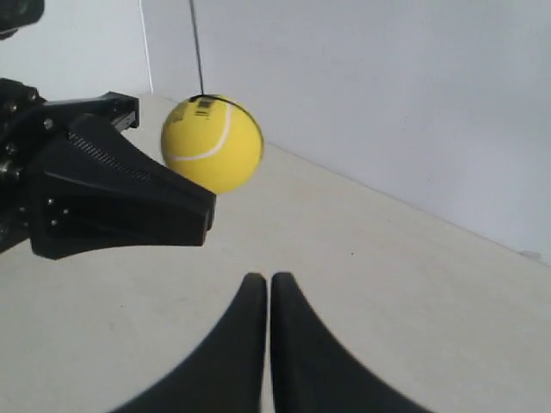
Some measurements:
The actual distance between the surface at (x=273, y=169) and the surface at (x=380, y=291) is close to 284 mm.
The additional distance from the camera to the surface at (x=273, y=169), beyond the surface at (x=130, y=345), is 290 mm.
Judging by eye, the surface at (x=380, y=291) is 415 mm from the camera.
The depth at the surface at (x=326, y=360) is 74 mm.
Relative to the camera, the surface at (x=374, y=293) sits at a depth of 413 mm.
The depth of the surface at (x=461, y=29) is 425 mm.
